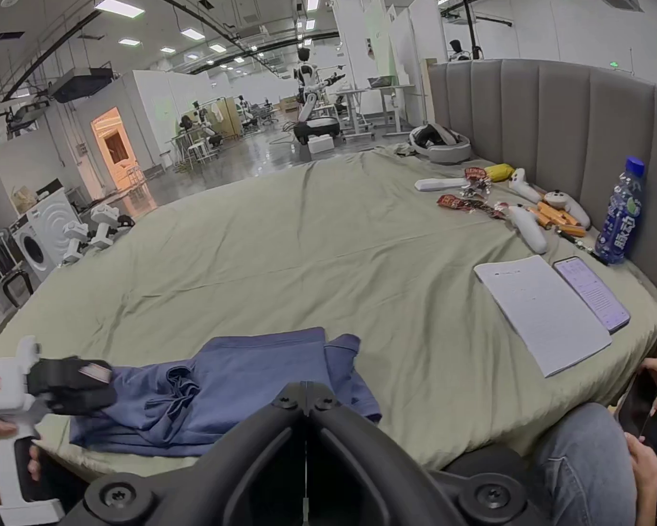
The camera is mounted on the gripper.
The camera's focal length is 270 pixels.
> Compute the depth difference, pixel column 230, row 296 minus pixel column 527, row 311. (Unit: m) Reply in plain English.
Just about 0.14 meters.
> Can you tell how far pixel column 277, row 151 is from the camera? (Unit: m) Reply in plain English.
It's about 4.17 meters away.
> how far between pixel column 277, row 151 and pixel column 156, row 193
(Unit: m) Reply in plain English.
Around 2.22 meters.
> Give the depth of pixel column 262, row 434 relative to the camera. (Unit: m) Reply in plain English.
That's 0.07 meters.
